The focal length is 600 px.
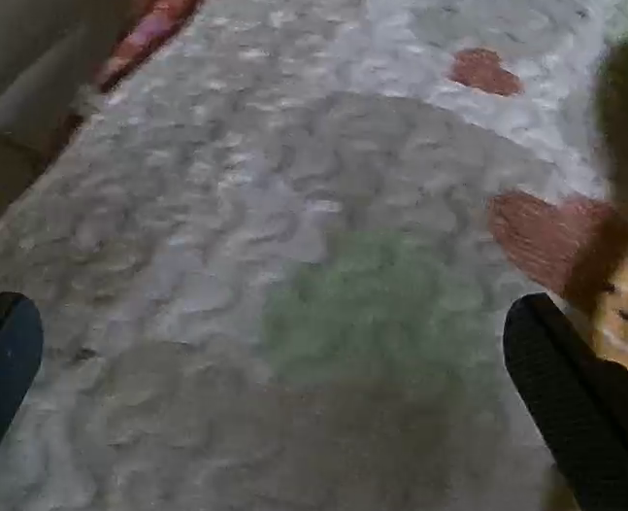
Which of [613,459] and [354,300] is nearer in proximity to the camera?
[613,459]

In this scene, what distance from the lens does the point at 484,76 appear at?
0.322 meters

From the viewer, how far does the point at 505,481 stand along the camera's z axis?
191 mm

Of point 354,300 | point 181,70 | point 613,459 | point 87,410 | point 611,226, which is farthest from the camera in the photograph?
point 181,70

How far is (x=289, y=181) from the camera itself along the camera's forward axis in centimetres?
27.0

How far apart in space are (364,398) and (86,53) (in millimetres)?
476

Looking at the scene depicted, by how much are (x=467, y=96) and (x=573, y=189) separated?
0.078 meters

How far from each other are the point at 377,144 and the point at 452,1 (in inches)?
5.47

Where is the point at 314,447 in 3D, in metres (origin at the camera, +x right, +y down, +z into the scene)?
(0.001, 0.065, 0.195)

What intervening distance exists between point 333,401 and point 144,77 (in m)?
0.211

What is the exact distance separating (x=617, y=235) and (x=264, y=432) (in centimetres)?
19.2

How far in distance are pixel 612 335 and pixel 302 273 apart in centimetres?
12.9

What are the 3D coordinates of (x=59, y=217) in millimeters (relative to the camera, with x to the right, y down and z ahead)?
(-117, -14, 258)

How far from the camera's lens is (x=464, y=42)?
13.28 inches

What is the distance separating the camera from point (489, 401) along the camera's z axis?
20.7 cm

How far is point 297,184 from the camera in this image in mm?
268

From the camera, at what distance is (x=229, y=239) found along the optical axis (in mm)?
248

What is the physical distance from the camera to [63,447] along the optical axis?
0.193 metres

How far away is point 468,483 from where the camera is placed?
0.191 metres

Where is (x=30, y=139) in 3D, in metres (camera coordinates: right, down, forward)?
(-0.250, -0.095, 0.477)

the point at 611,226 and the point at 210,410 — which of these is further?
the point at 611,226

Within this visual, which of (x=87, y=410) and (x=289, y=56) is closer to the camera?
(x=87, y=410)

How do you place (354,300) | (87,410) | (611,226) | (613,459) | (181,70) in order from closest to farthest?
(613,459) < (87,410) < (354,300) < (611,226) < (181,70)
